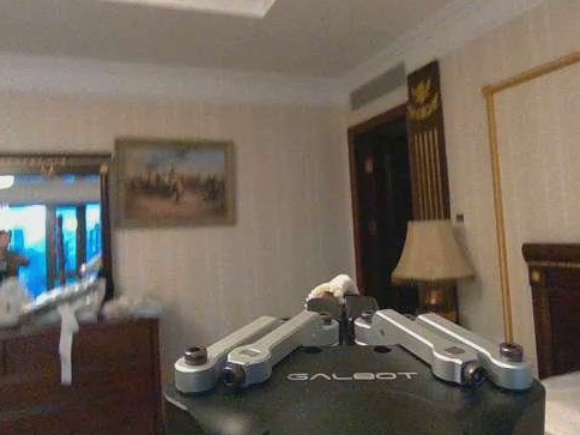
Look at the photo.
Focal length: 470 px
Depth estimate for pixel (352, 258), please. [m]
~3.86 m
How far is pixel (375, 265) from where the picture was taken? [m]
~3.74 m
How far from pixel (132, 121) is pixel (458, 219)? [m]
~2.25 m
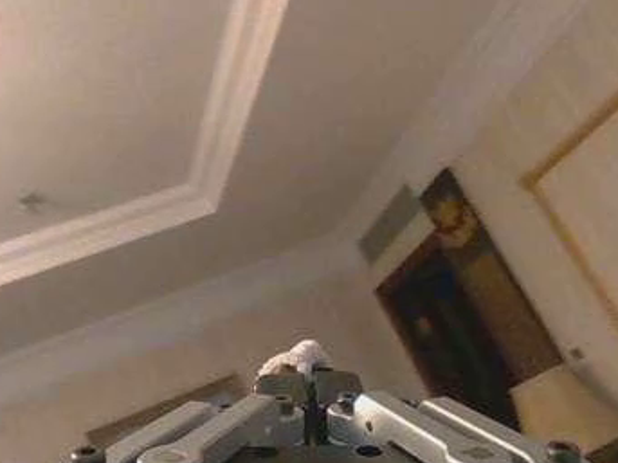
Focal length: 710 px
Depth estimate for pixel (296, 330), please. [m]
~4.00 m
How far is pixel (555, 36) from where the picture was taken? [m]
~2.46 m
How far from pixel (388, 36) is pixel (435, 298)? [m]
~1.90 m
